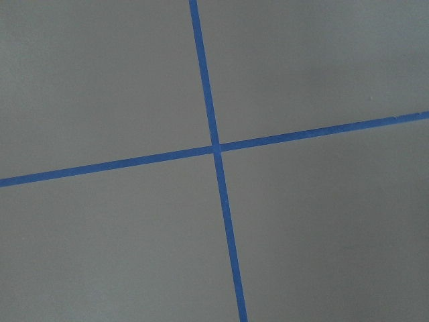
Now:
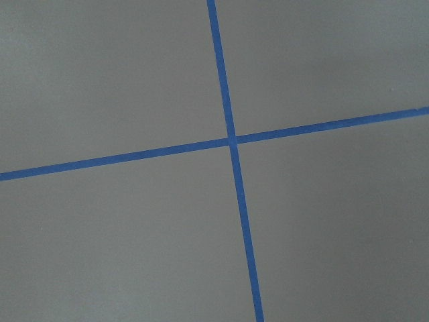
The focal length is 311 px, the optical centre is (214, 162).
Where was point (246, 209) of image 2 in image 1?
[230, 216]
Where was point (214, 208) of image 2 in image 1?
[198, 215]
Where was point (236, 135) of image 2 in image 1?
[220, 143]
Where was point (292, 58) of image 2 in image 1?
[274, 67]
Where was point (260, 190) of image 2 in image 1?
[244, 197]
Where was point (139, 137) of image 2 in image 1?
[123, 145]
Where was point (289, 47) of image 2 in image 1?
[271, 56]
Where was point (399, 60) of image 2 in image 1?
[378, 70]
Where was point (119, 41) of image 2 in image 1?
[103, 50]
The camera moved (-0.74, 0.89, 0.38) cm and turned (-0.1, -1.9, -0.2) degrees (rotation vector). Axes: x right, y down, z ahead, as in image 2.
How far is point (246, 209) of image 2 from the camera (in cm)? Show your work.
Match in image 1: (230, 216)
Lens distortion: small
With the camera's turn undone = (230, 216) rotated by (0.1, 1.9, 0.2) degrees = (240, 216)
Disparity in y = 216 - 209 = 7 px, too small to triangulate
Estimated depth ≈ 39.4 cm
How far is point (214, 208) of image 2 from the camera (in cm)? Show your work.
Match in image 1: (198, 215)
Lens distortion: small
With the camera's turn undone = (198, 215) rotated by (0.1, 1.9, 0.2) degrees = (208, 214)
Disparity in x = 208 - 214 = -6 px, too small to triangulate
Estimated depth ≈ 39.4 cm
